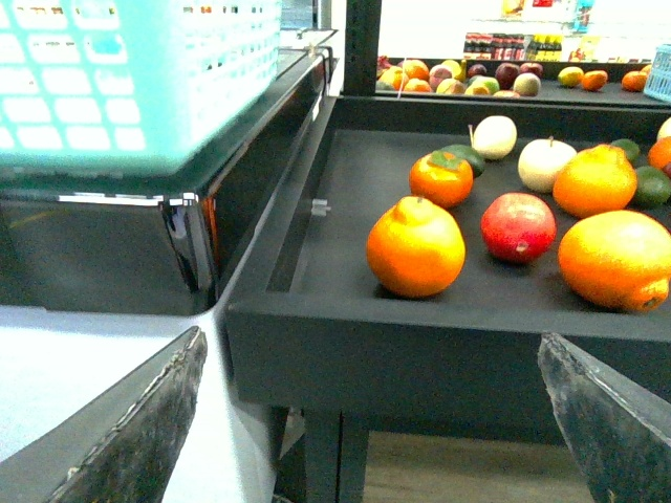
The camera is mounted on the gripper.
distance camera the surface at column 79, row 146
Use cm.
20 centimeters
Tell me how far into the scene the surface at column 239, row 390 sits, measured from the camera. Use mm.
280 millimeters
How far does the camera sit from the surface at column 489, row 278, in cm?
43 centimeters
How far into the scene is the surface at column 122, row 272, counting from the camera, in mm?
211 millimeters
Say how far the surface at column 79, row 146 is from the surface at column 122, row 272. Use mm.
65 millimeters
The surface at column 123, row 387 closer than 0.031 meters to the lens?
No
